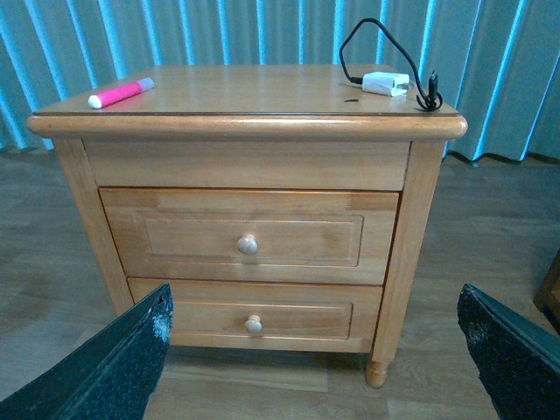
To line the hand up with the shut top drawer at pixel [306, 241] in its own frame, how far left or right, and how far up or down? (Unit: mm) Right: 25 mm and down: 188 mm.
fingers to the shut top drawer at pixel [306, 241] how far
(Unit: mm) Roughly 353 mm.
